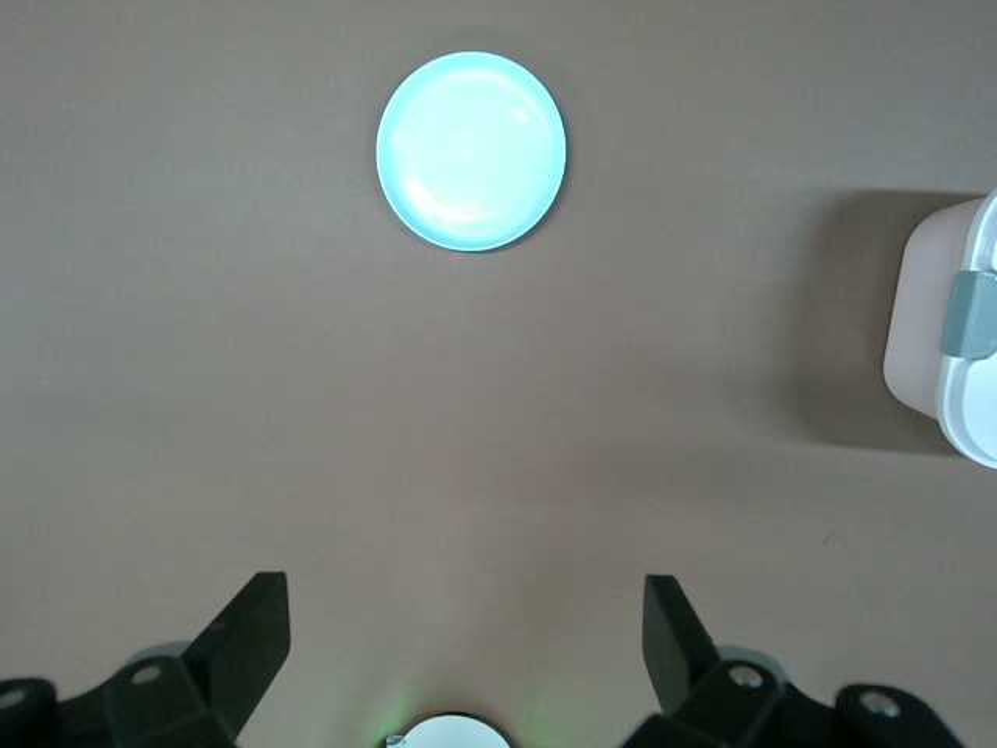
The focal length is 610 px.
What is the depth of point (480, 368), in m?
0.639
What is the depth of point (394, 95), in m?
0.582
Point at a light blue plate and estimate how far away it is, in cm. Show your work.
Pixel: (472, 148)
Endpoints: (472, 52), (472, 250)
Size in the image = 250 - 52 = 198 px
True size: about 18.6 cm
Distance = focal length * true size / size in the image = 610 * 18.6 / 198 = 57.3 cm
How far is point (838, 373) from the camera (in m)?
0.615
